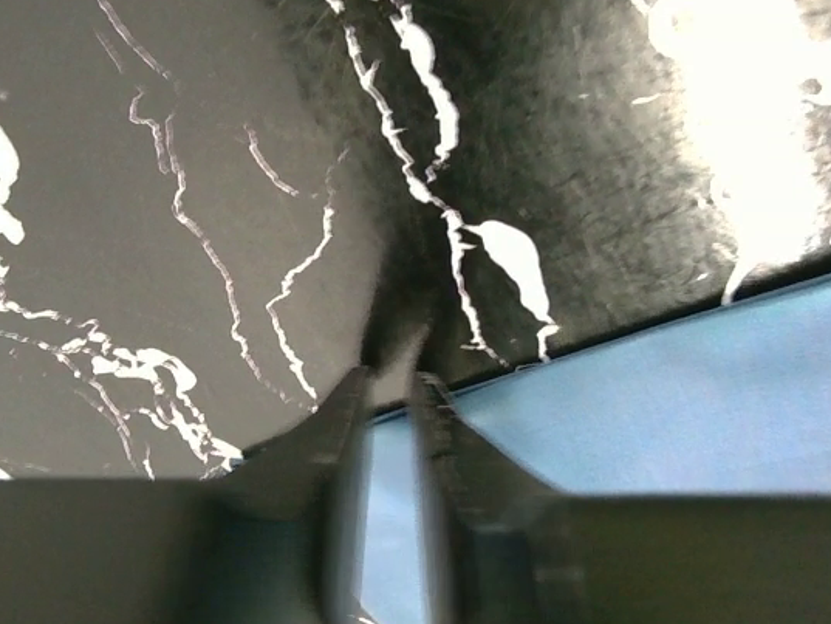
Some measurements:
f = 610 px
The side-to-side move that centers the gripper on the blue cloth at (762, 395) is 8.3 centimetres right.
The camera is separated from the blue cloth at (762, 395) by 13.4 centimetres.
